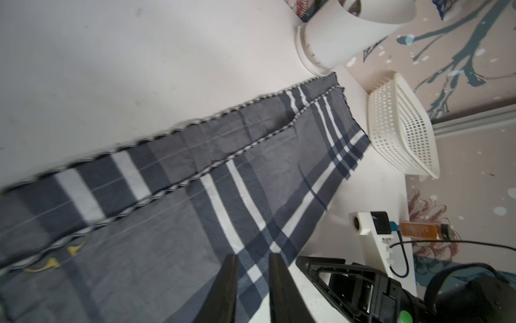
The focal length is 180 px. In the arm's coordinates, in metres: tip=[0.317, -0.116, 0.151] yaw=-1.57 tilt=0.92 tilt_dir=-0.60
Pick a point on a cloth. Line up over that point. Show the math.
Cloth: pixel (230, 184)
Where the gripper would land: (181, 232)
Error right in the image ≈ 0.059 m
Error up in the image ≈ 0.055 m
Image right, in the arm's axes = (cos(yaw), sin(yaw)) = (cos(-1.57), sin(-1.57)) = (0.001, -1.000)
Image up, in the arm's axes = (-sin(yaw), cos(yaw)) = (1.000, 0.001)
Move = error right · image right + error up · image up = 0.059 · (0.001, -1.000) + 0.055 · (1.000, 0.001) = (0.055, -0.059) m
Target = tip + move = (0.317, -0.116) + (0.055, -0.059) = (0.372, -0.175) m
Length of the move = √(0.055² + (-0.059)²) = 0.081 m
Lined up to begin with (within 0.02 m)? 0.081 ≥ 0.02, so no
